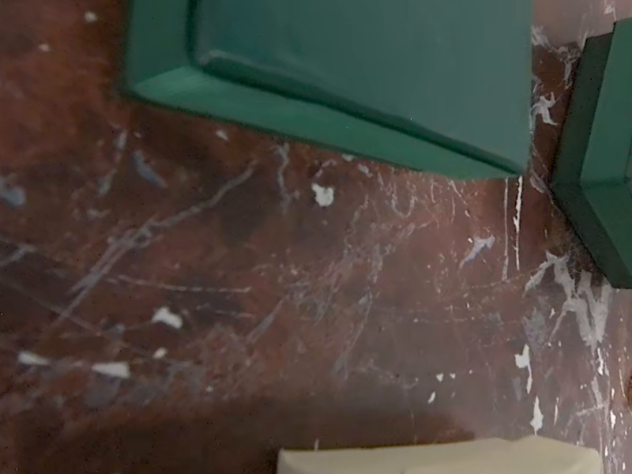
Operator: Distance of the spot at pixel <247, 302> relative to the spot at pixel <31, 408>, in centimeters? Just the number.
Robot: 3.8
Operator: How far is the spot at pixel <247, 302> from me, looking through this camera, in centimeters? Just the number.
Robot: 11.3
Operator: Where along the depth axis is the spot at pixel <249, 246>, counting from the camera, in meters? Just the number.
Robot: 0.113
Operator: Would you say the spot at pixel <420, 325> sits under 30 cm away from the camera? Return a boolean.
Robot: true
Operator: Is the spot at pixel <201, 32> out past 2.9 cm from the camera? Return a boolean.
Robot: true
